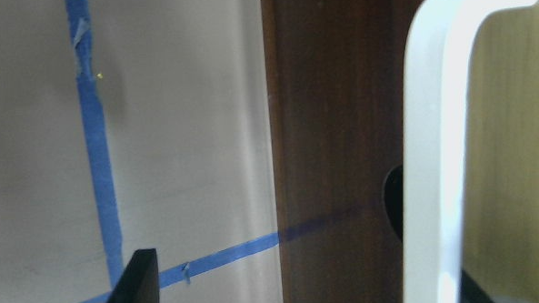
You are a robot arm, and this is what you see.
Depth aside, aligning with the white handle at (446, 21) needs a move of 3.6 cm right and 8.4 cm up.
